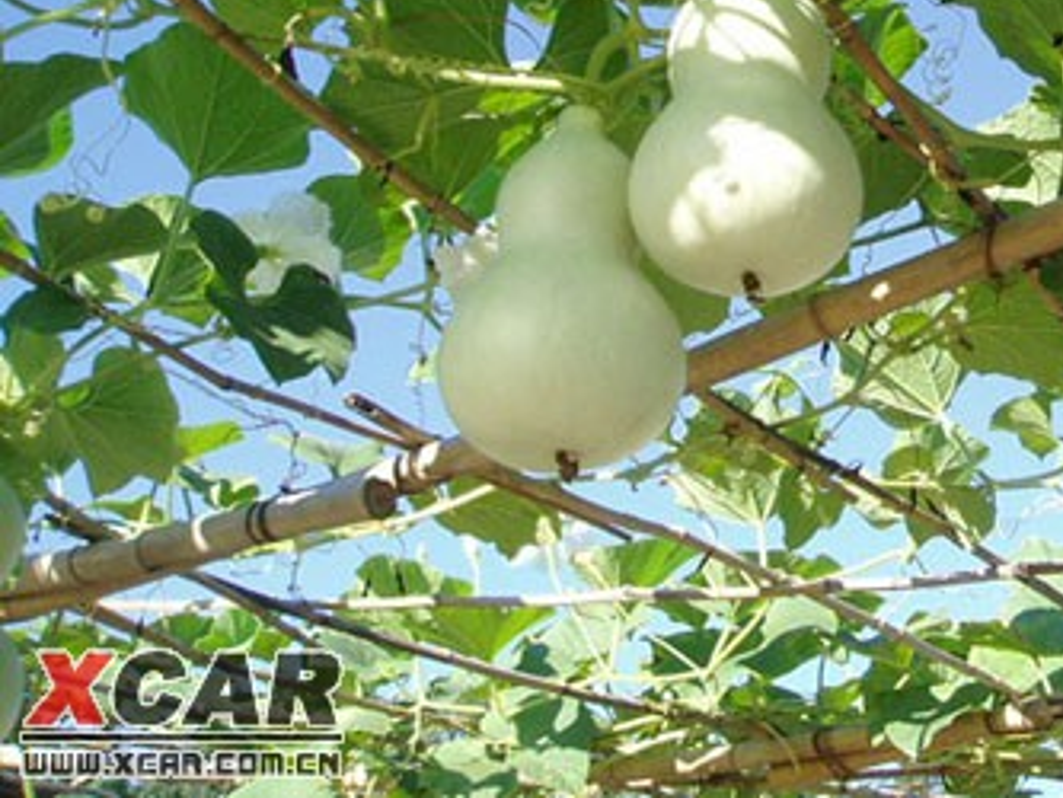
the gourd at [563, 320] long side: 21 cm
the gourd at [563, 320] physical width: 13 cm
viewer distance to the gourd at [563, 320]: 161 cm
